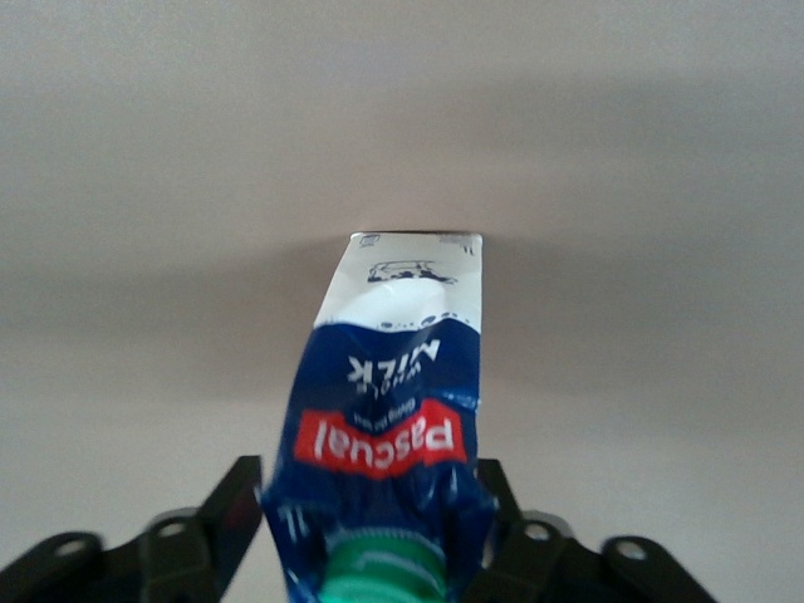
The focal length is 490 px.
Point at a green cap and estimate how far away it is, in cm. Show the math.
Position in the image: (369, 568)
Edge pixels: (327, 569), (444, 569)
Span in the image = 444 − 327 = 117 px
Actual span ≈ 2.9 cm
Distance = focal length × actual span ÷ span in the image = 490 × 2.9 ÷ 117 = 12.1 cm
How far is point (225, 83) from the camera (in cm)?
23.6
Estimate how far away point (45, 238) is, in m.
0.274
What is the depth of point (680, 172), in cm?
26.0
